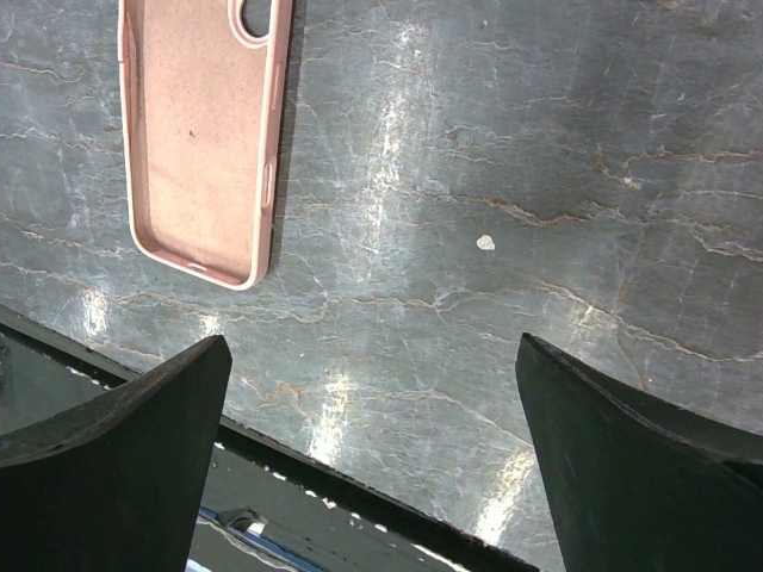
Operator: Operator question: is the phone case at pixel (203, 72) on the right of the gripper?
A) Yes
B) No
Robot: B
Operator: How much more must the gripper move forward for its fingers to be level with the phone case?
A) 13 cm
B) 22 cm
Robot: A
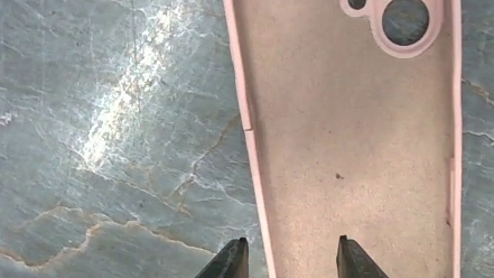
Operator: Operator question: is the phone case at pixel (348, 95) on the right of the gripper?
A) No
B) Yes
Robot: B
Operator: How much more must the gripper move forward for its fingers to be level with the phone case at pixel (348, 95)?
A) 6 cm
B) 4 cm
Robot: A
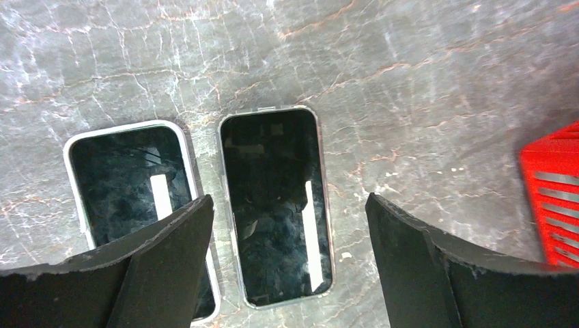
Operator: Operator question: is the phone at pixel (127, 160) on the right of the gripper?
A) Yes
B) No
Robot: B
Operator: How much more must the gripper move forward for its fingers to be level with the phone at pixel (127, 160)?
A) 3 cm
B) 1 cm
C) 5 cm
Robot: C
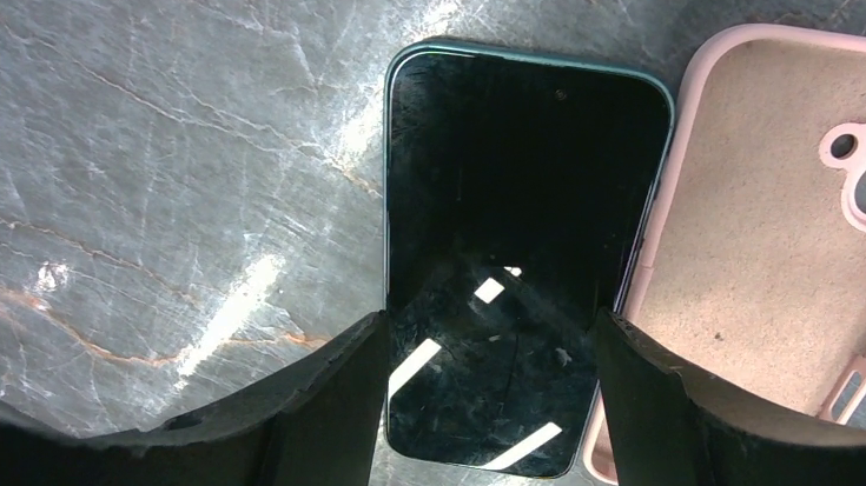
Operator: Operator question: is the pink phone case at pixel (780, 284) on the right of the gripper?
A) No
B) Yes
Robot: B
